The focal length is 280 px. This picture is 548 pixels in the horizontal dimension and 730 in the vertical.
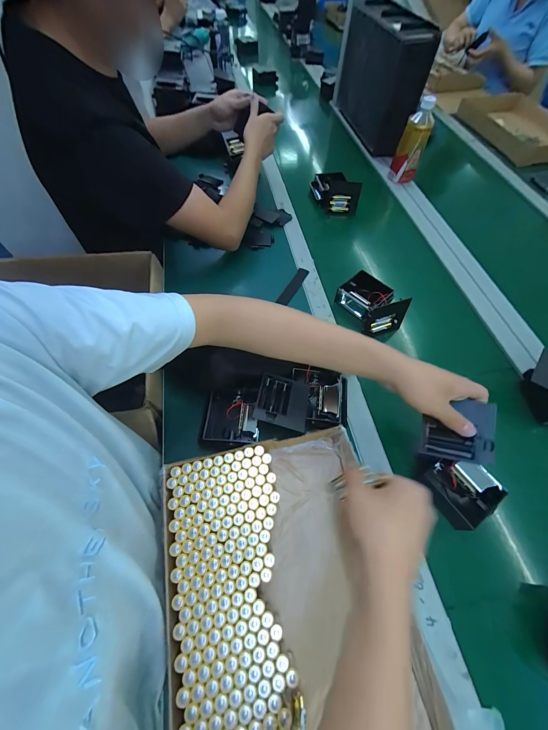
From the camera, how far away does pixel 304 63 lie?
58.04 inches

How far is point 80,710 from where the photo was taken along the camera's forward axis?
16.8 cm

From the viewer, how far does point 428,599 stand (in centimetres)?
35.1

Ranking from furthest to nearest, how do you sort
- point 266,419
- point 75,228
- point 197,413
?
point 75,228 > point 197,413 > point 266,419

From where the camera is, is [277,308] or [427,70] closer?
[277,308]

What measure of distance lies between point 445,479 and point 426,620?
0.582ft

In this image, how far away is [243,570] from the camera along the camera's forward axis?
0.32 metres

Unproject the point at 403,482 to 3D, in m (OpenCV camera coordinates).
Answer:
(0.140, 0.127, 0.302)

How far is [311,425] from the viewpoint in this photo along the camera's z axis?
1.378 ft

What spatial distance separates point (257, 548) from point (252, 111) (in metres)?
0.88

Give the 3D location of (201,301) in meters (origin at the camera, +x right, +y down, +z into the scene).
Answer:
(-0.095, -0.082, 0.363)

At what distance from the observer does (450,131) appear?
3.452 ft

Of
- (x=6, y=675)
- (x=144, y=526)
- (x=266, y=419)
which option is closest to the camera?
(x=6, y=675)

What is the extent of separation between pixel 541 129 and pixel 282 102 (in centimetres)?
109.1

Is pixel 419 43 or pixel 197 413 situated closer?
pixel 197 413

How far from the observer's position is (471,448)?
0.36 metres

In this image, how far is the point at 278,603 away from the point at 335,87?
1704mm

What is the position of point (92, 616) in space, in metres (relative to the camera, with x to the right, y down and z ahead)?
(-0.132, 0.183, 0.203)

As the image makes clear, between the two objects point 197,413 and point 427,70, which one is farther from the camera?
point 427,70

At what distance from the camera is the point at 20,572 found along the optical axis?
16.5cm

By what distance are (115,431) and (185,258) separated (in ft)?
1.68

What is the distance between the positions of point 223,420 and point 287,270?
38.6 centimetres

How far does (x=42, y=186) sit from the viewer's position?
61.4 centimetres
